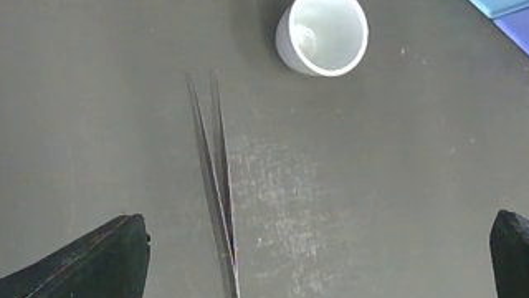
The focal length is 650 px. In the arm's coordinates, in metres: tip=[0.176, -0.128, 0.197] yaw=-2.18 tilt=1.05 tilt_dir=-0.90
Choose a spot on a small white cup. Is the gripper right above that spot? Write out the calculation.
Small white cup: pixel (323, 28)
Spot straight below the gripper: (150, 223)
Error right in the picture ≈ 0.085 m
Error up in the picture ≈ 0.102 m
Picture right, in the arm's axes = (cos(yaw), sin(yaw)) = (cos(-2.18), sin(-2.18)) = (-0.572, -0.820)
Picture up, in the arm's axes = (-sin(yaw), cos(yaw)) = (0.820, -0.572)
Move = error right × picture right + error up × picture up = 0.085 × (-0.572, -0.820) + 0.102 × (0.820, -0.572) = (0.035, -0.128) m
Target = tip + move = (0.176, -0.128) + (0.035, -0.128) = (0.211, -0.256) m
Length of the move = √(0.035² + (-0.128)²) = 0.133 m
Lined up (within 0.02 m)? 0.133 ≥ 0.02, so no
